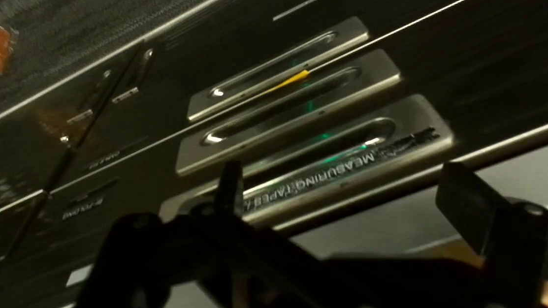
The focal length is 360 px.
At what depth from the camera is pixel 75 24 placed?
0.935 m

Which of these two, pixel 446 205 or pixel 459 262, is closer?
pixel 459 262

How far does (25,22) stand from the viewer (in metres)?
0.932

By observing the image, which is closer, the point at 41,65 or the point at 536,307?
the point at 536,307

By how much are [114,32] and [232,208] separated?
973 mm

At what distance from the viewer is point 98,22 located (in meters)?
0.932

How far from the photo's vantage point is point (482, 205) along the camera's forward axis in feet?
0.423

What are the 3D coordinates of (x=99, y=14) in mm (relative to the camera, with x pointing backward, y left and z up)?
(-923, 442, 354)

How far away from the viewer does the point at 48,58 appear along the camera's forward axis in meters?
0.975

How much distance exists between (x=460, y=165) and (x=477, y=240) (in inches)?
1.34

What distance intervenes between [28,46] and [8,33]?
0.171ft

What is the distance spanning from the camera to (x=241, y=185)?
0.477 ft

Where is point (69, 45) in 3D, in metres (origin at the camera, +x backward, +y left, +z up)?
(-0.959, 0.539, 0.286)

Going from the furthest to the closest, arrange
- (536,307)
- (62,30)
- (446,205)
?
1. (62,30)
2. (446,205)
3. (536,307)

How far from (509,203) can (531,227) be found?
1.9cm

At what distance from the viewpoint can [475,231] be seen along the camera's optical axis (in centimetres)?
13.3

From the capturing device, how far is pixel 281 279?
0.260ft
